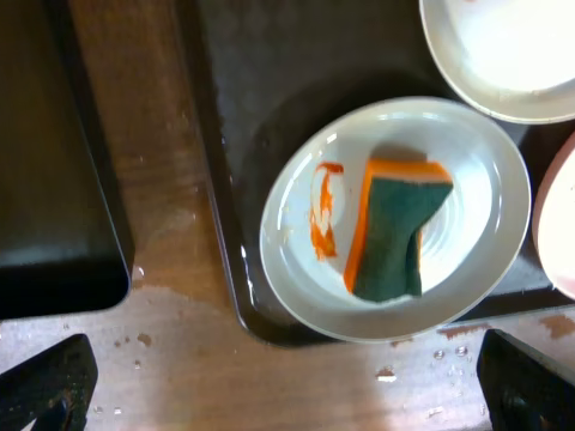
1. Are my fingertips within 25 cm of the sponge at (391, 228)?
Yes
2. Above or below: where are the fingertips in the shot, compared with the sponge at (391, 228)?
Below
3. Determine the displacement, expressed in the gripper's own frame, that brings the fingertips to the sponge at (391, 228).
Right: 6.5 cm, down: 4.5 cm and forward: 15.0 cm
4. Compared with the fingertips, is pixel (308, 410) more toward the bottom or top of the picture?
Bottom
